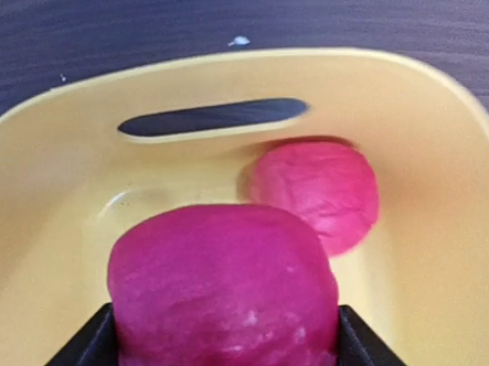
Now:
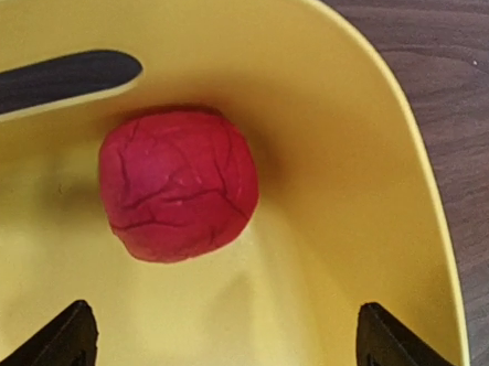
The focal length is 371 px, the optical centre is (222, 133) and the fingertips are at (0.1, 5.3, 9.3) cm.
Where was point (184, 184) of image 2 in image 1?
[335, 203]
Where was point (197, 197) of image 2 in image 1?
[343, 214]
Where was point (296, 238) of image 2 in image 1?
[393, 245]
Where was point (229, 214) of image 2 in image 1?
[362, 228]
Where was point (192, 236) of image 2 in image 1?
[338, 244]
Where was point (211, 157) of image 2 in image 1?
[354, 183]
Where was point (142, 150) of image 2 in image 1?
[303, 173]
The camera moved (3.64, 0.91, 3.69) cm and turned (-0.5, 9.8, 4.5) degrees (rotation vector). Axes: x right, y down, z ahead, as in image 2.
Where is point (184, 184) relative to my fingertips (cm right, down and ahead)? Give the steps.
In image 1: (335, 203)
Lens distortion: too large to triangulate
Estimated depth ≈ 12.4 cm
Right of the camera = (x − centre x) × depth ÷ focal length = (184 − 222) × 12.4 ÷ 371 = -1.3 cm
Down from the camera = (y − centre y) × depth ÷ focal length = (184 − 133) × 12.4 ÷ 371 = 1.7 cm
Offset = (right, down, depth) − fingertips = (-1.3, 1.7, 12.4) − (0.1, 5.3, 9.3) = (-1.4, -3.6, 3.1) cm
Would closing now pinch that exact spot? no
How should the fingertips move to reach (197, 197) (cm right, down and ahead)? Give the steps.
In image 1: (343, 214)
Lens distortion: too large to triangulate
Estimated depth ≈ 12.4 cm
Right of the camera = (x − centre x) × depth ÷ focal length = (197 − 222) × 12.4 ÷ 371 = -0.8 cm
Down from the camera = (y − centre y) × depth ÷ focal length = (197 − 133) × 12.4 ÷ 371 = 2.1 cm
Offset = (right, down, depth) − fingertips = (-0.8, 2.1, 12.4) − (0.1, 5.3, 9.3) = (-0.9, -3.2, 3.1) cm
Would closing now pinch that exact spot? no
